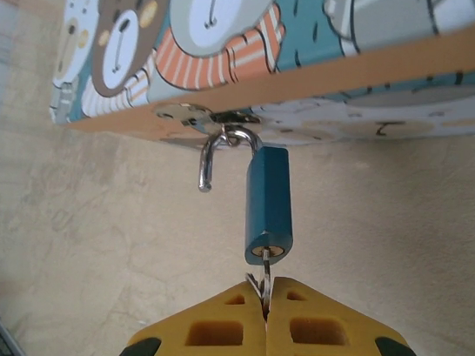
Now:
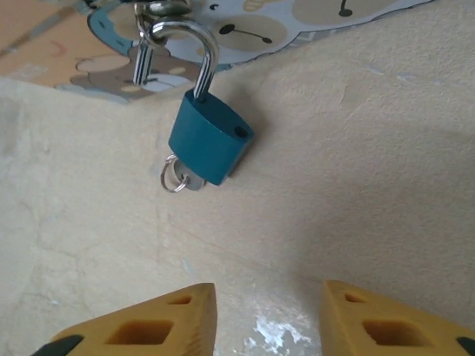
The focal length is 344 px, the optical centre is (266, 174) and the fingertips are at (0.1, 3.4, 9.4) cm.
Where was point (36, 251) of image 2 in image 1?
[127, 273]
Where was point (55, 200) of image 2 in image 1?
[148, 228]
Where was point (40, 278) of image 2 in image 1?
[129, 298]
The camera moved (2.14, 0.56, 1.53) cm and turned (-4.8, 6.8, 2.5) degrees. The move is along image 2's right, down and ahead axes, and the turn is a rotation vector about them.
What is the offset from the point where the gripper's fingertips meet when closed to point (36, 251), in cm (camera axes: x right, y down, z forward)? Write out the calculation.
Match in image 1: (127, 273)
Lens distortion: small
With the camera's turn undone = (127, 273) rotated by (4.8, -6.8, -2.5) degrees = (85, 254)
Shift in x = 85 - 36 = 49 px
Pixels from centre = 85 - 266 = -181 px
Depth = (focal length × move right - pixels from centre × move ahead) / shift = (344 × 2.14 - (-181) × 1.53) / 49 = (736.16 - (-276.93)) / 49 = 1013.09 / 49 = 20.7 cm
Right of the camera = (x - centre x) × depth / focal length = (36 - 266) × 20.7 / 344 = -13.8 cm
Down from the camera = (y - centre y) × depth / focal length = (251 - 174) × 20.7 / 344 = 4.6 cm
Offset = (right, down, depth) - fingertips = (-13.8, 4.6, 20.7) - (0.1, 3.4, 9.4) = (-13.9, 1.2, 11.3) cm
Between the fingers? no
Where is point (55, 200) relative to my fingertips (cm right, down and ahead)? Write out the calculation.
Match in image 1: (148, 228)
Lens distortion: small
With the camera's turn undone = (148, 228) rotated by (4.8, -6.8, -2.5) degrees = (104, 207)
Shift in x = 104 - 55 = 49 px
Pixels from centre = 104 - 266 = -162 px
Depth = (focal length × move right - pixels from centre × move ahead) / shift = (344 × 2.14 - (-162) × 1.53) / 49 = (736.16 - (-247.86)) / 49 = 984.02 / 49 = 20.1 cm
Right of the camera ≈ -12.5 cm
Down from the camera ≈ 1.5 cm
Offset = (right, down, depth) - fingertips = (-12.5, 1.5, 20.1) - (0.1, 3.4, 9.4) = (-12.6, -1.9, 10.7) cm
Between the fingers? no
